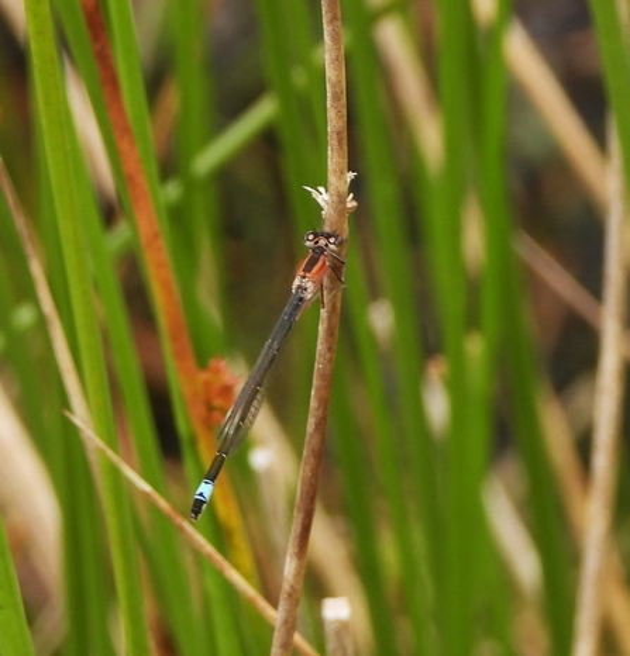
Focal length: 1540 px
How far away does the damselfly @ (267, 358) sit from the point where this was shot, in m? Just the number.
Answer:
0.150
Estimate the actual length of the damselfly @ (267, 358). Give it in m. Just the number.
Answer:
0.030
